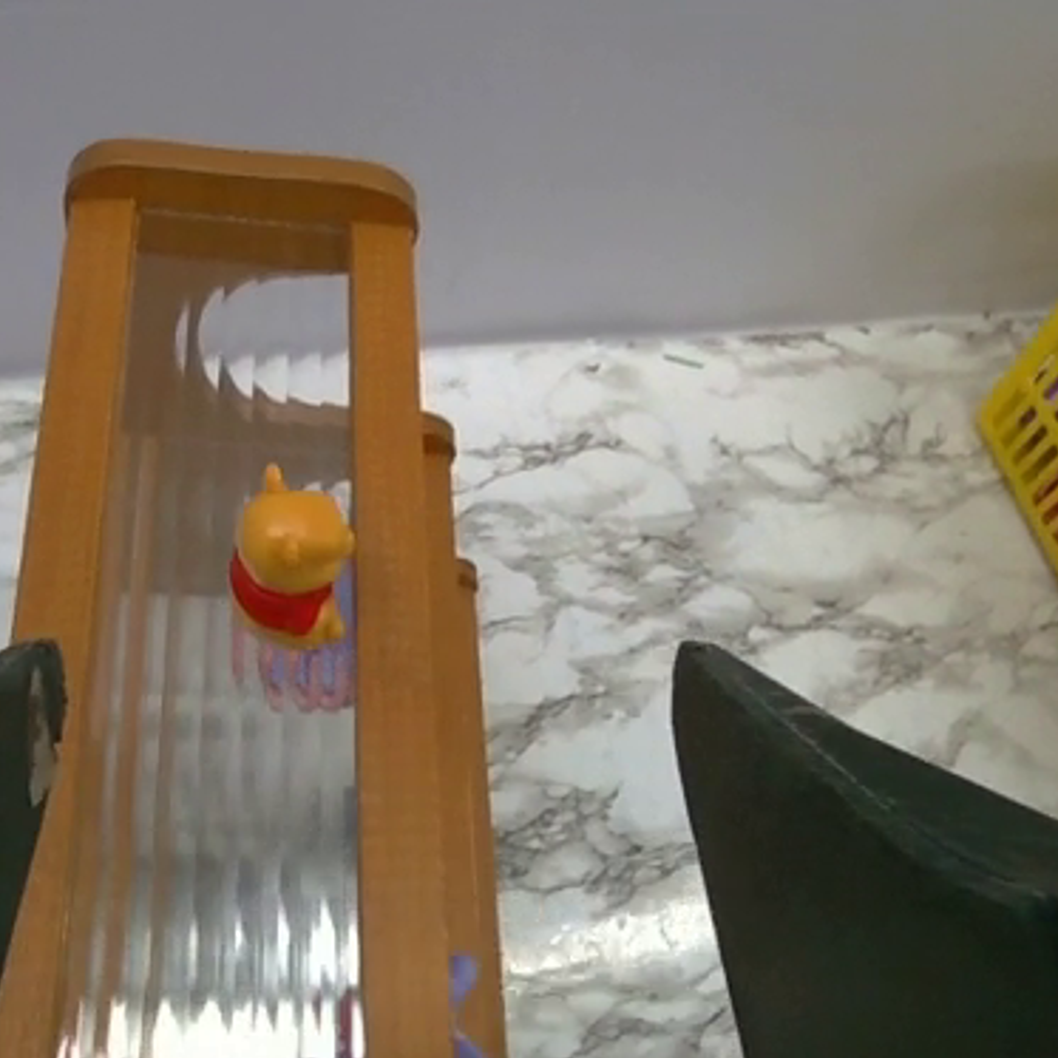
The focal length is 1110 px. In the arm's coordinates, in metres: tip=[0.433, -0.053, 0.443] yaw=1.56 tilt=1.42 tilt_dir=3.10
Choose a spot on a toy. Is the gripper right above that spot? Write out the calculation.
Toy: pixel (293, 548)
Where the gripper would land: (285, 893)
Offset right in the image ≈ -0.006 m
Offset up in the image ≈ 0.063 m
Image right, in the arm's axes = (cos(yaw), sin(yaw)) = (cos(1.56), sin(1.56)) = (0.011, 1.000)
Image up, in the arm's axes = (-sin(yaw), cos(yaw)) = (-1.000, 0.011)
Move = offset right × image right + offset up × image up = -0.006 × (0.011, 1.000) + 0.063 × (-1.000, 0.011) = (-0.063, -0.005) m
Target = tip + move = (0.433, -0.053) + (-0.063, -0.005) = (0.370, -0.058) m
Distance to move = √((-0.063)² + (-0.005)²) = 0.063 m
Lined up (within 0.02 m)? 0.063 ≥ 0.02, so no
